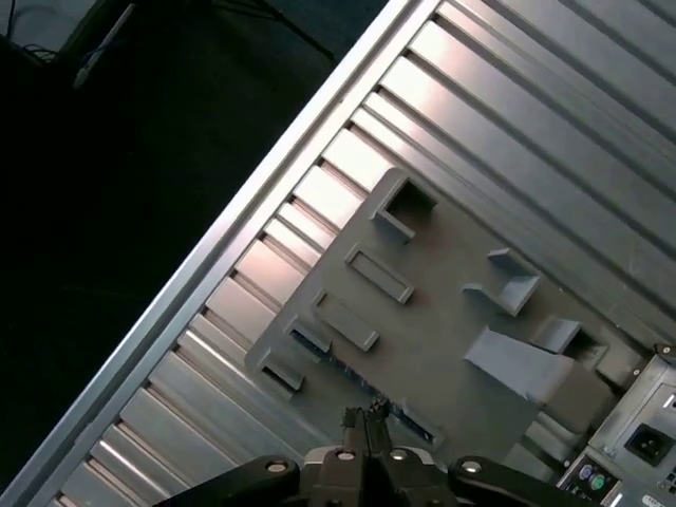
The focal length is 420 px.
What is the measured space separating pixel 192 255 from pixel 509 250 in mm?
252

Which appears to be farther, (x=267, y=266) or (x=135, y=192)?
(x=135, y=192)

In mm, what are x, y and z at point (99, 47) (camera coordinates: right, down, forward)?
(-564, -506, 985)

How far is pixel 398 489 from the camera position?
0.095 meters

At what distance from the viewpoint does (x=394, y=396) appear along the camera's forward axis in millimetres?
339

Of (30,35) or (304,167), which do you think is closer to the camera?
(304,167)

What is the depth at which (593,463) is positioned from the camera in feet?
1.036

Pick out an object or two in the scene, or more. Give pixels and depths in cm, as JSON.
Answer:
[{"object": "holder", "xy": [455, 306], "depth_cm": 34.0}, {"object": "ram", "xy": [313, 340], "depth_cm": 31.9}]

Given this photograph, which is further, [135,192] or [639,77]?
[135,192]

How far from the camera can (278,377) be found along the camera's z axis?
1.068ft

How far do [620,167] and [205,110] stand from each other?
1.117 meters

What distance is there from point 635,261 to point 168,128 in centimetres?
119.6

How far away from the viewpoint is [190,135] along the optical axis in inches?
47.43

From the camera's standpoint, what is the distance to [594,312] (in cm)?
34.5

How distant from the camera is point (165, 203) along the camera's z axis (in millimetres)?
1197

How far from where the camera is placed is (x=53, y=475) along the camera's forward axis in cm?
34.9

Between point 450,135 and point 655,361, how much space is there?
0.247 m

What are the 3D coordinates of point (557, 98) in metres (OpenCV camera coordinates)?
(0.187, -0.136, 0.351)
